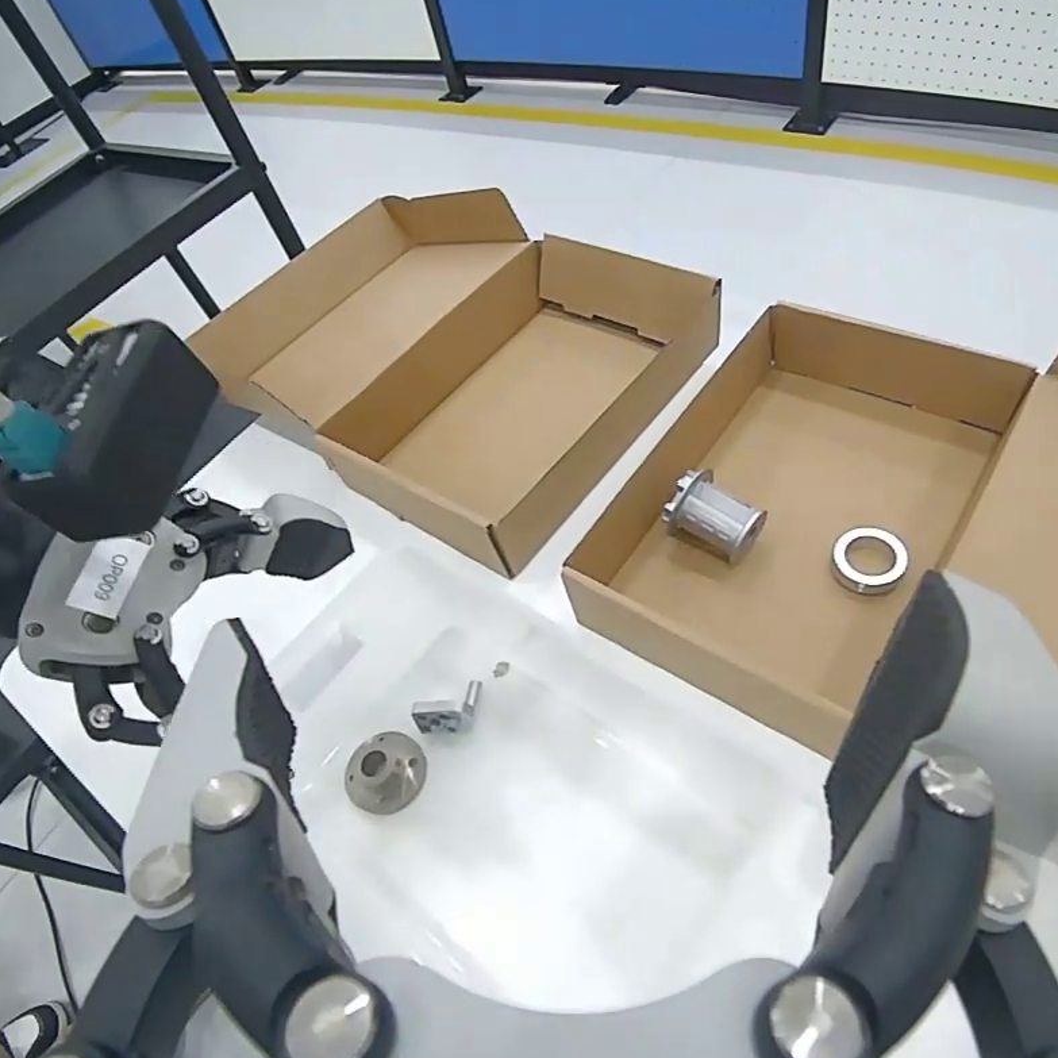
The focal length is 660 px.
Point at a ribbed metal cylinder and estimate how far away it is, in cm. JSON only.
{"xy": [718, 516], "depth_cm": 44.7}
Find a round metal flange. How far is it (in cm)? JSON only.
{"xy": [387, 774], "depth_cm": 41.9}
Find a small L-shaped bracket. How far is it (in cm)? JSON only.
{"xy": [449, 707], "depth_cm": 43.7}
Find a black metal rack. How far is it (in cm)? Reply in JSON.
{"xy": [33, 202], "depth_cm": 80.9}
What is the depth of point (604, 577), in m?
0.476
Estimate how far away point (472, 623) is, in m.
0.485
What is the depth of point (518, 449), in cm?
57.1
